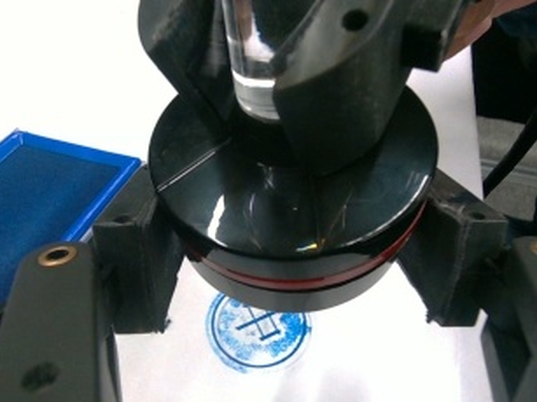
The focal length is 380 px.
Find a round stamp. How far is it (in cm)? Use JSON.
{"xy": [258, 336], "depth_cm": 15.7}
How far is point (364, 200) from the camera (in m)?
0.078
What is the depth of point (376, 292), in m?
0.170
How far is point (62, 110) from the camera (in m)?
0.266
